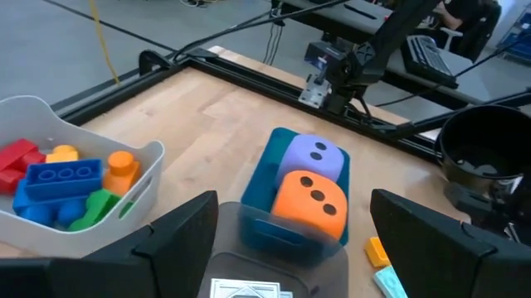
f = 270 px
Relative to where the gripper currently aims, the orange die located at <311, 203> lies 3.8 centimeters to the right and 10.0 centimeters down.
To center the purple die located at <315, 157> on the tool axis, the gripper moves 5.3 centimeters to the right and 7.6 centimeters down.
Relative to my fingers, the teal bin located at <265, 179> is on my left.
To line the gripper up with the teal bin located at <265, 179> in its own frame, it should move 1.4 centimeters to the left and 10.0 centimeters down.
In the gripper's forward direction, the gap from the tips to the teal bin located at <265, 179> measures 22.5 centimeters.
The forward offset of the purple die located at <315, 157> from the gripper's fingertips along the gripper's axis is 24.1 centimeters.
